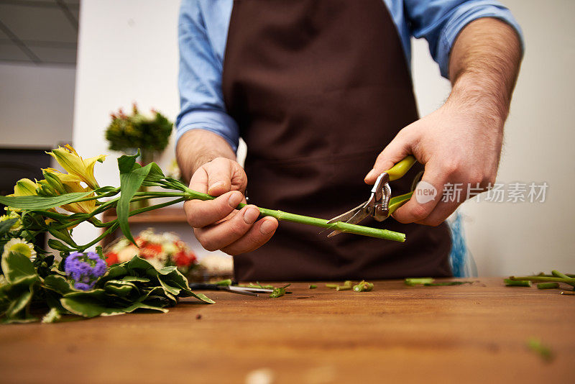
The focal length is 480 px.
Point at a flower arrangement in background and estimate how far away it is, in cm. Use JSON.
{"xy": [153, 251], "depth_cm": 122.6}
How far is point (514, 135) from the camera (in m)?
1.170
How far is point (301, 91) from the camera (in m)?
0.663
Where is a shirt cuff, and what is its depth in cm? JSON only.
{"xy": [209, 124], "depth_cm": 68.4}
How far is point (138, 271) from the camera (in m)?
0.377
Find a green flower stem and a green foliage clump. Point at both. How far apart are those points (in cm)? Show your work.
Green flower stem: pixel (314, 221), depth ≈ 43.1 cm
Green foliage clump: pixel (139, 131), depth ≈ 145.4 cm
Offset in the image plane ≈ 51.3 cm
Depth offset = 145.4 − 43.1 = 102.3 cm
Distance = √(offset in the image plane² + depth offset²) = √(51.3² + 102.3²) = 114.4 cm
